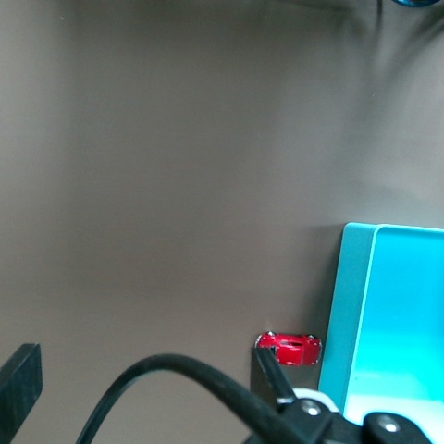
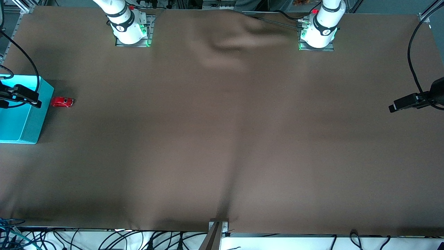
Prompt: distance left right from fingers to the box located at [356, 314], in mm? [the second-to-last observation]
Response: 252 millimetres to the right

